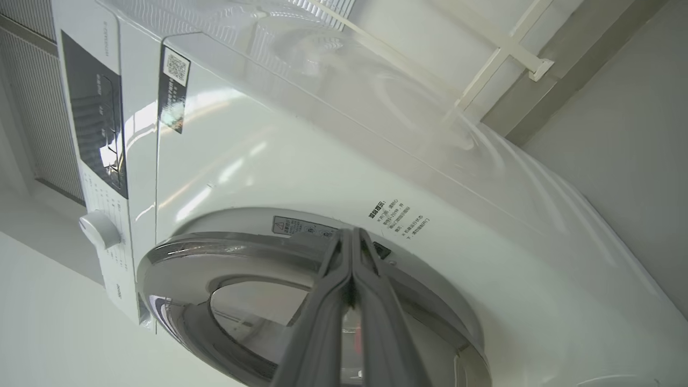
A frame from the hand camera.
<question>Which has the lower depth value, the point at 88,103 or the point at 130,273? Tell me briefly.</question>
<answer>Should be the point at 88,103.</answer>
<question>What's the camera's distance to the point at 102,36? Tell me briefly.</question>
<answer>About 18.9 centimetres from the camera.</answer>
<question>For the point at 94,163 and the point at 78,91, which is farther from the camera? Answer in a sentence.</question>
<answer>It would be the point at 94,163.</answer>
